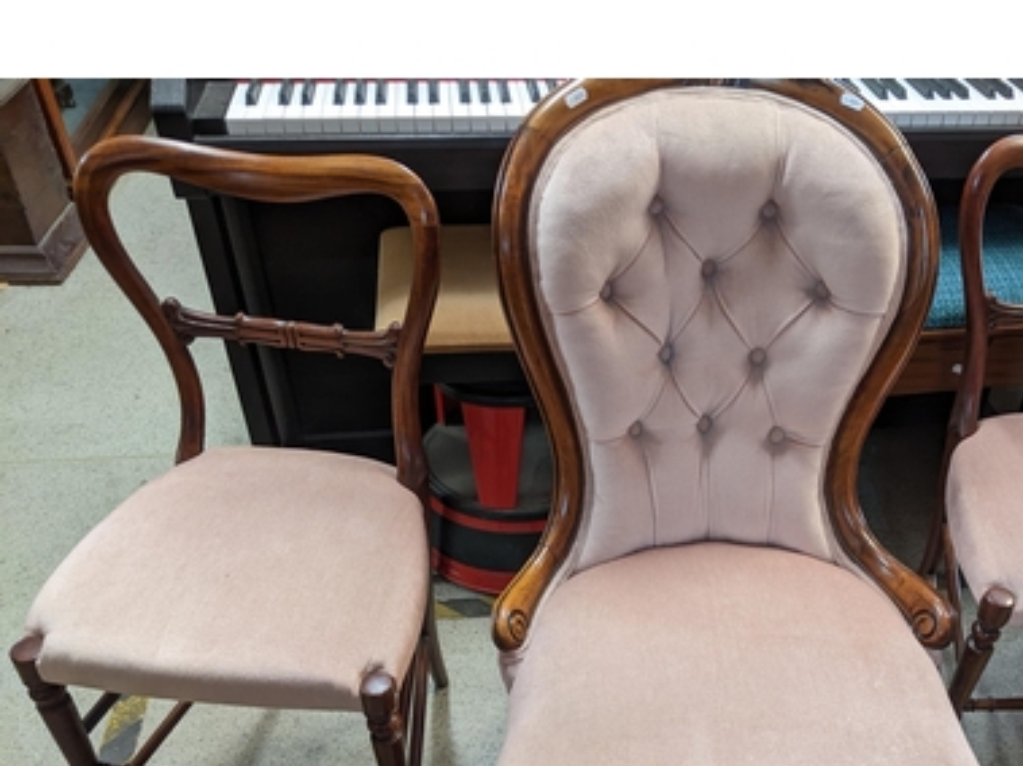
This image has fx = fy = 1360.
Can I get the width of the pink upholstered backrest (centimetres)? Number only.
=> 40
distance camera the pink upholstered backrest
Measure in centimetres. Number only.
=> 159
